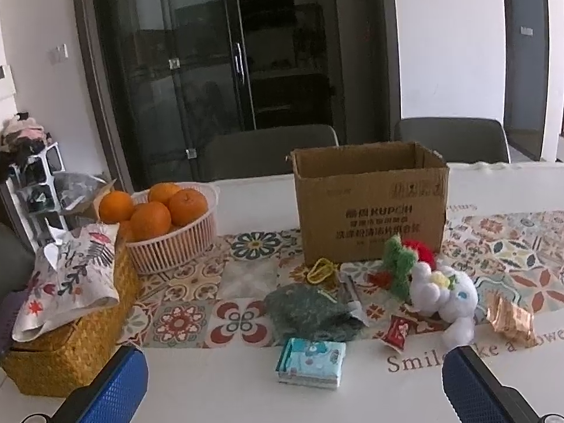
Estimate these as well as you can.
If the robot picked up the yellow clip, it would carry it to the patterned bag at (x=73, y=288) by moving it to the left in the frame.
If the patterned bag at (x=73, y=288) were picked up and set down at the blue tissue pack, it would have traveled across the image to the right.
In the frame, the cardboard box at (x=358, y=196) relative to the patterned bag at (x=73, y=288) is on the right.
